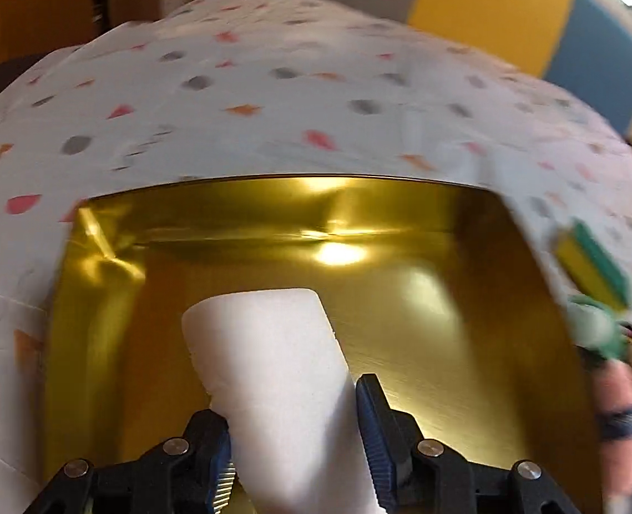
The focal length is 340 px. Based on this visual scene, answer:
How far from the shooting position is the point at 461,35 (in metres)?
0.68

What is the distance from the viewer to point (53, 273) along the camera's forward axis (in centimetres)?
17.7

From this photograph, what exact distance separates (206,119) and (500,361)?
0.31m

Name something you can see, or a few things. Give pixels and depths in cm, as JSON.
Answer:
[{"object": "glossy brushed gold metal tray", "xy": [448, 347], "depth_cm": 20.1}, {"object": "matt white foam block", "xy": [287, 392], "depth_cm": 9.9}]

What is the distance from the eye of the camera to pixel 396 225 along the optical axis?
23.5cm

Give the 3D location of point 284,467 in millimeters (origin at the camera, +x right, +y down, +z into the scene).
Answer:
(-9, 61, 86)

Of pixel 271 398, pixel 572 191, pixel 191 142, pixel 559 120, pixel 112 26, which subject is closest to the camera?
pixel 271 398

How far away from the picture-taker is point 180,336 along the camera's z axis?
0.17 meters

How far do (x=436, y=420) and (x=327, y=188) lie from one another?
0.492ft

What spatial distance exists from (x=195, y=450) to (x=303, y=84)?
361 mm

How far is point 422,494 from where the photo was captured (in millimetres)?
60

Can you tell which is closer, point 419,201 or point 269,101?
point 419,201

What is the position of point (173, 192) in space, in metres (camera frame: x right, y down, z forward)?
(-0.077, -0.037, 0.174)

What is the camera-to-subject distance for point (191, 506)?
56mm

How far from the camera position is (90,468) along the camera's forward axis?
0.06m

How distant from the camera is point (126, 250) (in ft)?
0.63

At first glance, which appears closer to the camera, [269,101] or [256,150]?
[256,150]

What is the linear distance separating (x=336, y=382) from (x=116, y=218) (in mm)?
152
